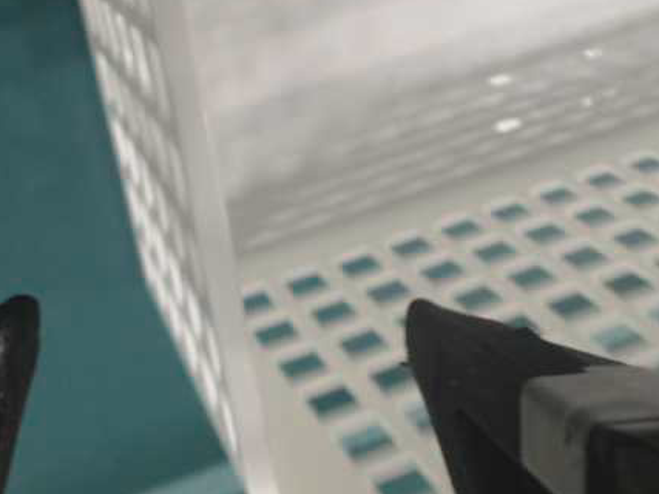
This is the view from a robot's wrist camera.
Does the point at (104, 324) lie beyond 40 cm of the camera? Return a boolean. False
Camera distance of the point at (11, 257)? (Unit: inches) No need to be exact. About 9 in.
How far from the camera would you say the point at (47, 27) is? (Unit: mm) About 221 mm.
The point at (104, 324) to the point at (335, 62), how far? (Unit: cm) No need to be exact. About 9 cm.
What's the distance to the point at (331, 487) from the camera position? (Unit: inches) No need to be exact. About 7 in.
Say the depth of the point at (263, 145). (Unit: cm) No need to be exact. About 25 cm.
